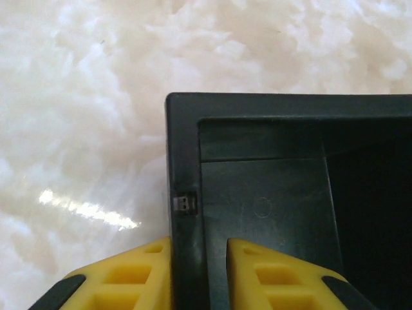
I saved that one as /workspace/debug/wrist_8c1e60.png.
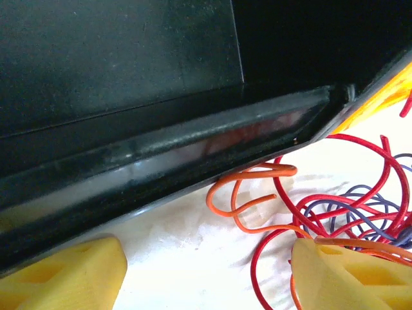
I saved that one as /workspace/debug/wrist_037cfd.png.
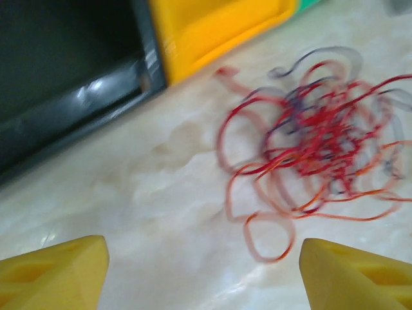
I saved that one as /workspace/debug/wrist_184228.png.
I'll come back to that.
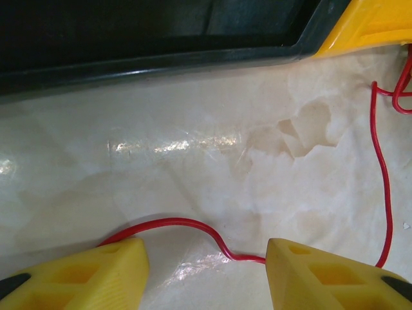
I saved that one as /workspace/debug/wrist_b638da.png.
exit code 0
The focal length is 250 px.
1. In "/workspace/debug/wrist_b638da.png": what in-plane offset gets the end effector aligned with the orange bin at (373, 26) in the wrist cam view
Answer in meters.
0.064 m to the right / 0.075 m up
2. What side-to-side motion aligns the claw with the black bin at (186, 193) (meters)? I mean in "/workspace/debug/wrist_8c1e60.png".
0.005 m to the left
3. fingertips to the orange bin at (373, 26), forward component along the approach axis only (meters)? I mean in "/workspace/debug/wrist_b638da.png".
0.039 m
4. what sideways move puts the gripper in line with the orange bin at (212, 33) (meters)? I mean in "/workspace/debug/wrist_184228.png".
0.005 m to the right
